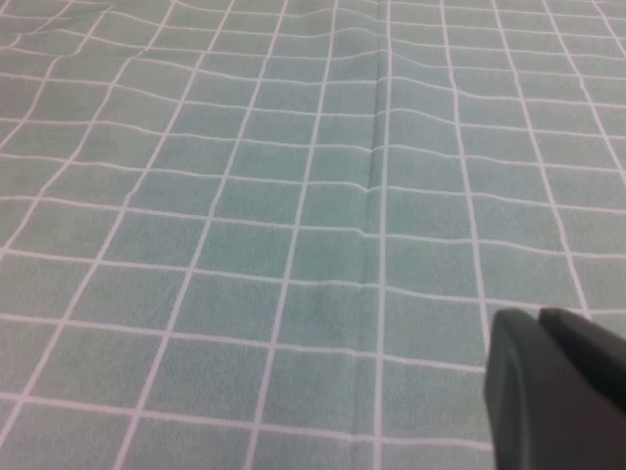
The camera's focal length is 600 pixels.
Seen from the camera, pixel (548, 446) lies at a depth of 3 inches.
Pixel (156, 299) lies at a distance from pixel (117, 244) of about 2 inches.
The distance from the camera to pixel (203, 112) is 16 inches.
